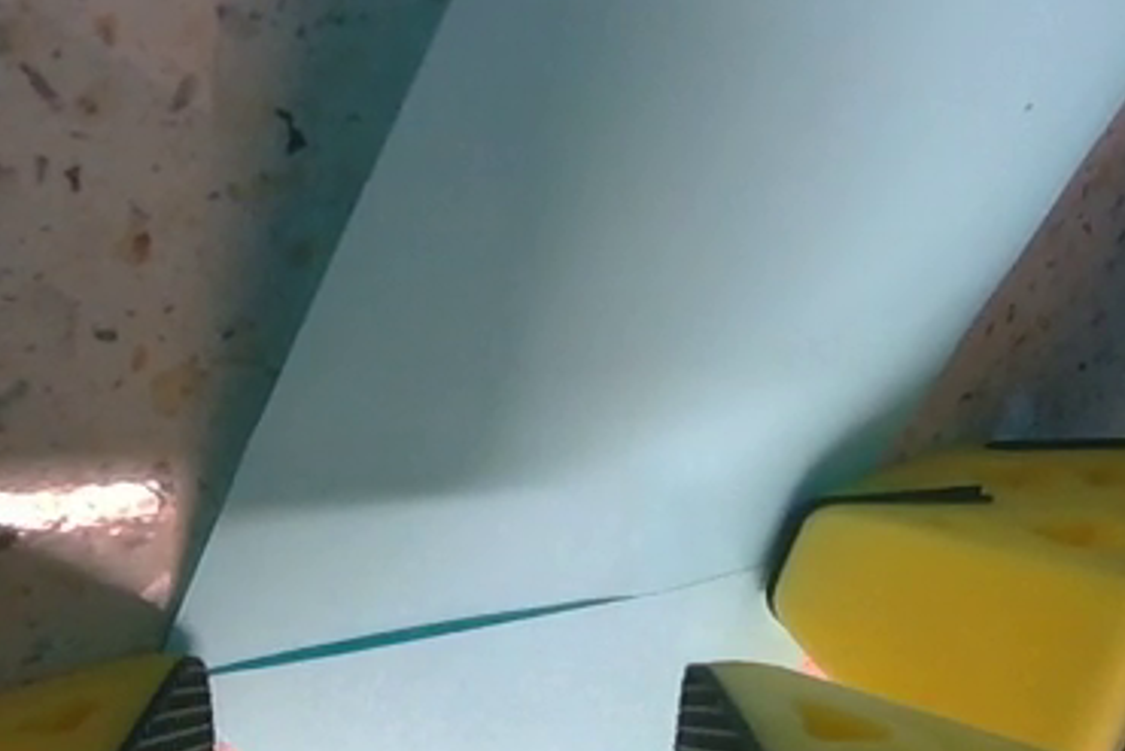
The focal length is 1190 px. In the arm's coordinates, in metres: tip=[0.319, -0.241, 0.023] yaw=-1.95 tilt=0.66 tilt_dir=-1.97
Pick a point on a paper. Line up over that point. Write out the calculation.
Paper: pixel (761, 101)
Going straight down, the gripper lands at: (354, 623)
Offset right in the image ~ 0.044 m
Offset up in the image ~ 0.038 m
Image right, in the arm's axes = (cos(yaw), sin(yaw)) = (cos(-1.95), sin(-1.95)) = (-0.370, -0.929)
Image up, in the arm's axes = (-sin(yaw), cos(yaw)) = (0.929, -0.370)
Move = offset right * image right + offset up * image up = 0.044 * (-0.370, -0.929) + 0.038 * (0.929, -0.370) = (0.019, -0.055) m
New position = tip + move = (0.319, -0.241) + (0.019, -0.055) = (0.338, -0.296) m
Length of the move = sqrt(0.019**2 + (-0.055)**2) = 0.058 m
Lined up already (within 0.02 m)? 0.058 >= 0.02, so no
